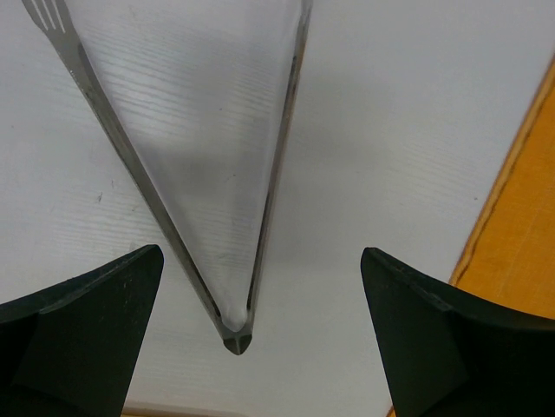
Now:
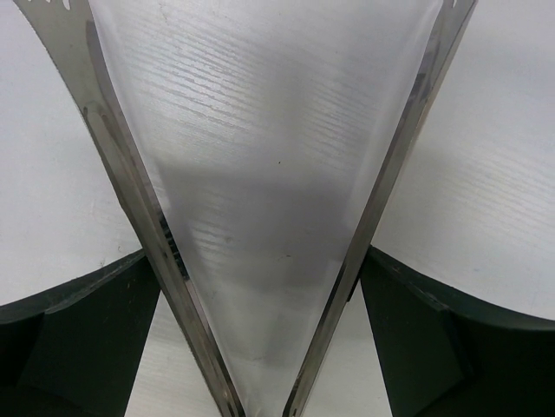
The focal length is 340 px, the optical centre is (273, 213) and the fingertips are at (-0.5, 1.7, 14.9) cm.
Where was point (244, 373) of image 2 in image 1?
[213, 275]
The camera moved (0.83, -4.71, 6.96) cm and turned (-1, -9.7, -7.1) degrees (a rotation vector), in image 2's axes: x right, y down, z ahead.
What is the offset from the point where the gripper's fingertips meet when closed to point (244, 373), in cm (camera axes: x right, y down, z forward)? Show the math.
Same point in image 1: (213, 275)
Lens distortion: small
Without the rotation = (213, 275) rotated by (1, 9.7, 7.1) degrees = (264, 264)
Parallax in y = 264 - 373 = -109 px
Pixels from centre = 264 - 213 = 51 px
Depth = (focal length × move down - pixels from centre × move ahead) / parallax = (340 × (-4.71) - 51 × 6.96) / (-109) = (-1601.4 - 354.96) / (-109) = -1956.36 / (-109) = 17.9 cm
Right of the camera = (x - centre x) × depth / focal length = (244 - 273) × 17.9 / 340 = -1.5 cm
Down from the camera = (y - centre y) × depth / focal length = (373 - 213) × 17.9 / 340 = 8.4 cm
Offset = (right, down, depth) - fingertips = (-1.5, 8.4, 17.9) - (-0.5, 1.7, 14.9) = (-1.0, 6.7, 3.0) cm
Between the fingers? no
